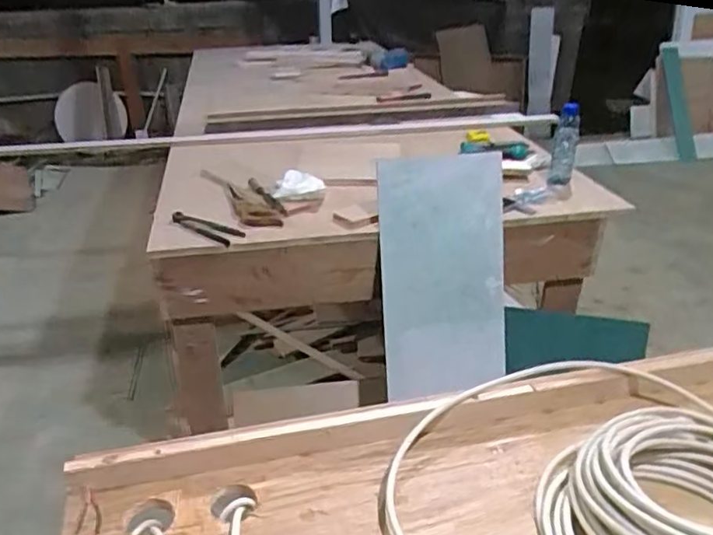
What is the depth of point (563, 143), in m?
1.472
